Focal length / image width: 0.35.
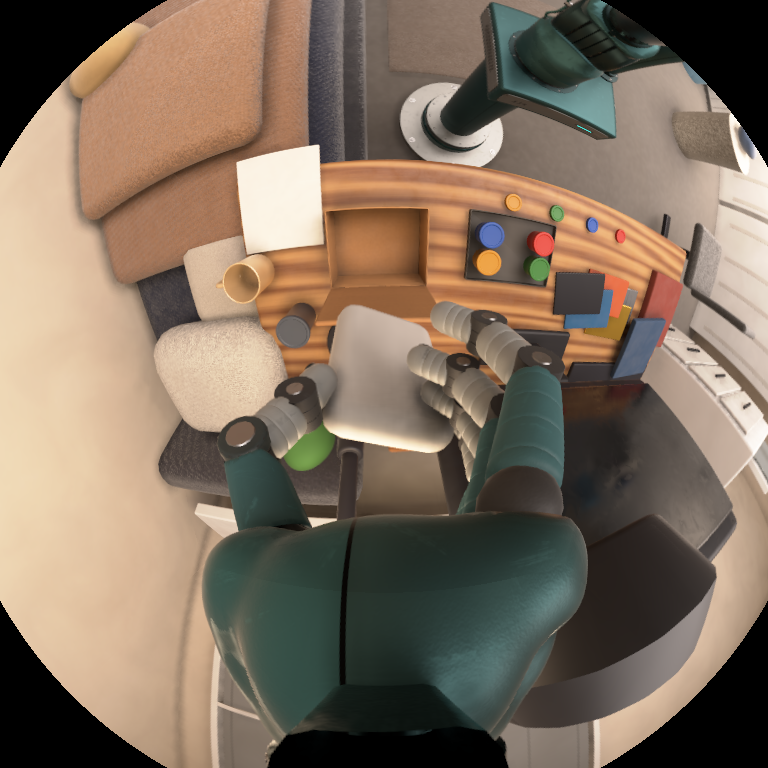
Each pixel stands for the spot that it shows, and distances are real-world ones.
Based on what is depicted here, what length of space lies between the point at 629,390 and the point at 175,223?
115.2 centimetres

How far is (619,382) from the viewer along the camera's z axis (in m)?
0.47

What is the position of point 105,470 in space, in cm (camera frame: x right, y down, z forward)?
(-84.6, 26.3, 45.4)

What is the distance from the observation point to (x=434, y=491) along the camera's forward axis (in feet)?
3.80

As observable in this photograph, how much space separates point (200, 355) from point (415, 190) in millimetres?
640

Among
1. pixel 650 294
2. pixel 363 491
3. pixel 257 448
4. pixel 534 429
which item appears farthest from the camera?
pixel 363 491

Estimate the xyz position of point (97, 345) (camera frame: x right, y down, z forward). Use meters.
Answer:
(-0.858, -0.115, 0.454)

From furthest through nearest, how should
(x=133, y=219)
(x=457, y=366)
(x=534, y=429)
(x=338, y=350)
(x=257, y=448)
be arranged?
(x=133, y=219)
(x=338, y=350)
(x=457, y=366)
(x=257, y=448)
(x=534, y=429)

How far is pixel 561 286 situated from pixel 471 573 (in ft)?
2.37

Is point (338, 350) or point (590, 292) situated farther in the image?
point (590, 292)

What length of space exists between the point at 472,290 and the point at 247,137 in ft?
1.98

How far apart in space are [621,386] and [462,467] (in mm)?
452

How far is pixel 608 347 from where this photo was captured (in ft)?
2.16

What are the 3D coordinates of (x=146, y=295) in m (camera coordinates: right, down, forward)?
(-0.821, -0.306, 0.622)

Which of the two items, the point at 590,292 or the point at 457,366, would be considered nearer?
the point at 457,366

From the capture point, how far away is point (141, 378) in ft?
2.18

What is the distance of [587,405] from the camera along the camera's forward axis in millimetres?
391

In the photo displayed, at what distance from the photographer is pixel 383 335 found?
182 mm

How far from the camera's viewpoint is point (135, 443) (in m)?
0.61

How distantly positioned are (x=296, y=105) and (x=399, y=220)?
37.3 centimetres

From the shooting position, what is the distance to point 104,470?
45.0 centimetres

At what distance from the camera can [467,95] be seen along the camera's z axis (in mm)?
413

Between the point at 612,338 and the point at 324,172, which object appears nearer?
the point at 324,172
